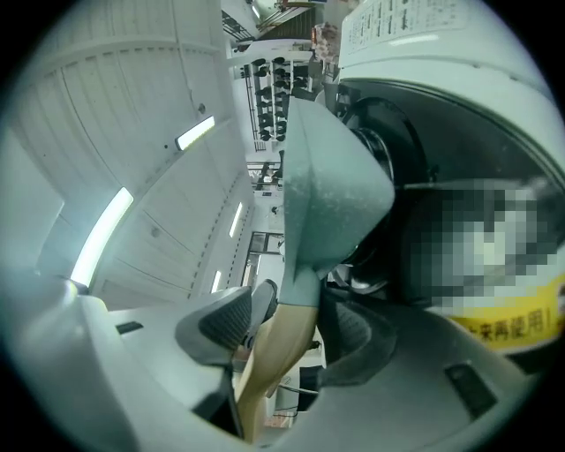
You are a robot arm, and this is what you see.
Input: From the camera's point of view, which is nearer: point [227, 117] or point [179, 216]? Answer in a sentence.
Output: Point [227, 117] and point [179, 216] differ in depth, and the closer of them is point [179, 216].
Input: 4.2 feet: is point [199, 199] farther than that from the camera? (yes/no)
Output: yes
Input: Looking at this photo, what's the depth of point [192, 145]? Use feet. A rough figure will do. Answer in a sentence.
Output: The estimated depth of point [192, 145] from the camera is 6 feet.
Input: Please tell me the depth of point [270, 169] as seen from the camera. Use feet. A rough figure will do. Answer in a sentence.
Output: Looking through the camera, point [270, 169] is about 15 feet away.
